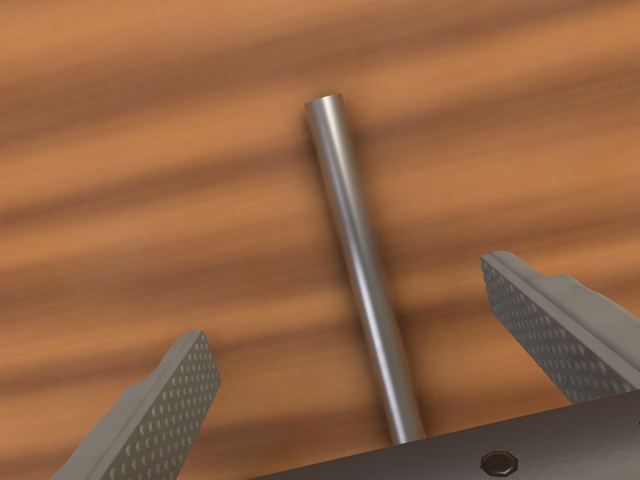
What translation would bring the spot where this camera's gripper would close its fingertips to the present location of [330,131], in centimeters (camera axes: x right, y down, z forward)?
(-0.6, -7.4, -0.2)

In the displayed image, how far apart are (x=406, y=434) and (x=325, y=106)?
0.147 meters

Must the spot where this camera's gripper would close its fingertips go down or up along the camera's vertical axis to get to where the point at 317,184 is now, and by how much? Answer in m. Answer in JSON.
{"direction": "up", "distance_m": 0.056}

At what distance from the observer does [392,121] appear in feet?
0.636

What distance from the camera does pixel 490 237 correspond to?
204 millimetres

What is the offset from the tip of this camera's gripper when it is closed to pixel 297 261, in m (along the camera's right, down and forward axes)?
(-0.020, -0.022, 0.027)

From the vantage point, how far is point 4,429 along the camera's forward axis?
0.237 meters

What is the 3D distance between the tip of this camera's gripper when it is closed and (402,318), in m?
0.042

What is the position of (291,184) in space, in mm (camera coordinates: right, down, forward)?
(-12, -24, 202)

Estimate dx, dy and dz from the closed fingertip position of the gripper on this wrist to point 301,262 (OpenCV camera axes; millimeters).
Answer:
(-18, -22, 27)

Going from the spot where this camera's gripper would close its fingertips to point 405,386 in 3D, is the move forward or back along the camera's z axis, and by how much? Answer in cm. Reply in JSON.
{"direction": "forward", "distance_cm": 2.3}

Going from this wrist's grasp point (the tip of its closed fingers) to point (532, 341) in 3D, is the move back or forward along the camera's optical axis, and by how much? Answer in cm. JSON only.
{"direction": "back", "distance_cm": 4.5}

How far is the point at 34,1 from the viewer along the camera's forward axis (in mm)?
189

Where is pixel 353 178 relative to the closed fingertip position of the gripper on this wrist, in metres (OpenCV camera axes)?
(0.003, -0.056, 0.003)

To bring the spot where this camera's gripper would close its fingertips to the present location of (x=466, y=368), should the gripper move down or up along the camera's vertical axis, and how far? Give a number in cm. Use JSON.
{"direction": "down", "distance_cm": 2.8}

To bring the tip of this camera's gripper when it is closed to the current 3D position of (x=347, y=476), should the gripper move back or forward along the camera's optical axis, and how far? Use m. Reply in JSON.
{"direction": "back", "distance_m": 0.116}

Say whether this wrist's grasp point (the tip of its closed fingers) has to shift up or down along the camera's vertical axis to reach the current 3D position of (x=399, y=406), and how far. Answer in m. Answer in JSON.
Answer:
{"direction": "down", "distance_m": 0.042}

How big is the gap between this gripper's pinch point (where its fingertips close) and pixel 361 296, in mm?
18
